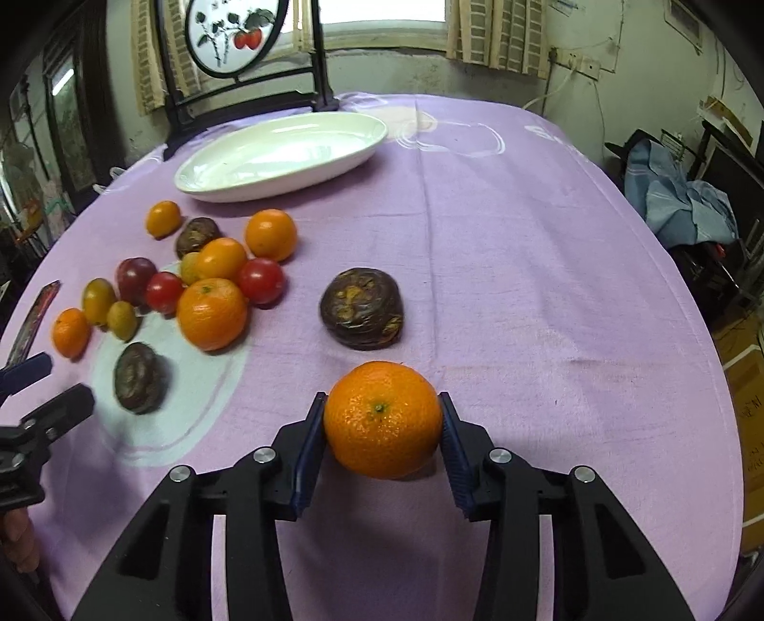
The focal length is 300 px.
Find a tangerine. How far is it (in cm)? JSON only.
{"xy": [382, 419], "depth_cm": 9.0}
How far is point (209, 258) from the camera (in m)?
0.16
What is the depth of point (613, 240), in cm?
20.7
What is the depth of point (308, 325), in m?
0.16
